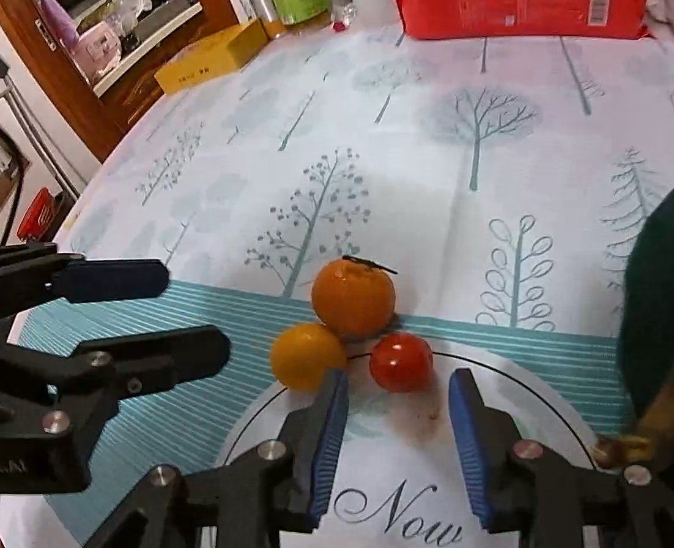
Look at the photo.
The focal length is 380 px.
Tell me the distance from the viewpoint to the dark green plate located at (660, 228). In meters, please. 0.128 meters.
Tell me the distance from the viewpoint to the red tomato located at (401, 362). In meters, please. 0.150 meters.
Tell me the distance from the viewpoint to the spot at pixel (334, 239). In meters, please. 0.227 meters.
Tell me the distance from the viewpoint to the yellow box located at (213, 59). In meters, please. 0.467 meters.
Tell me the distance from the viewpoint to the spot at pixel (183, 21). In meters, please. 1.248 meters.
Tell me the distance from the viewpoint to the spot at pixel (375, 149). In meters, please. 0.262 meters.
